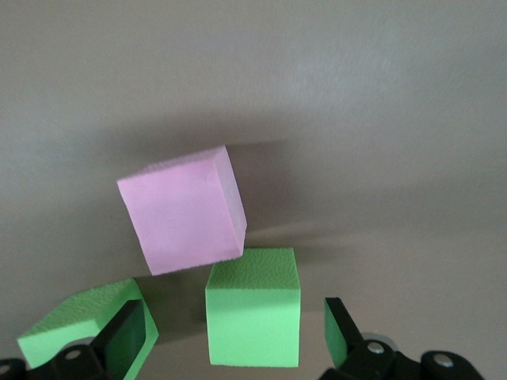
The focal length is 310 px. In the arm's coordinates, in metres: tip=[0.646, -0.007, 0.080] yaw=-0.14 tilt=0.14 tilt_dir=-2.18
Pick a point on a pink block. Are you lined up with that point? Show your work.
Pink block: at (182, 201)
Where the gripper would land: (247, 240)
Offset right in the picture ≈ -0.032 m
Offset up in the picture ≈ 0.049 m
Picture right, in the arm's axes = (cos(yaw), sin(yaw)) = (cos(-0.14), sin(-0.14)) = (0.990, -0.140)
Picture up, in the arm's axes = (-sin(yaw), cos(yaw)) = (0.140, 0.990)
Move = offset right × picture right + offset up × picture up = -0.032 × (0.990, -0.140) + 0.049 × (0.140, 0.990) = (-0.025, 0.053) m
New position = tip + move = (0.646, -0.007) + (-0.025, 0.053) = (0.621, 0.046) m
Distance to move = √((-0.025)² + 0.053²) = 0.059 m
Lined up (within 0.02 m)? 0.059 ≥ 0.02, so no
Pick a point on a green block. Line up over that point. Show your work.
Green block: at (252, 289)
Where the gripper would land: (247, 240)
Offset right in the picture ≈ 0.007 m
Offset up in the picture ≈ -0.011 m
Picture right, in the arm's axes = (cos(yaw), sin(yaw)) = (cos(-0.14), sin(-0.14)) = (0.990, -0.140)
Picture up, in the arm's axes = (-sin(yaw), cos(yaw)) = (0.140, 0.990)
Move = offset right × picture right + offset up × picture up = 0.007 × (0.990, -0.140) + (-0.011) × (0.140, 0.990) = (0.005, -0.012) m
New position = tip + move = (0.646, -0.007) + (0.005, -0.012) = (0.651, -0.019) m
Distance to move = √(0.005² + (-0.012)²) = 0.013 m
Already lined up (within 0.02 m)? 0.013 < 0.02, so yes
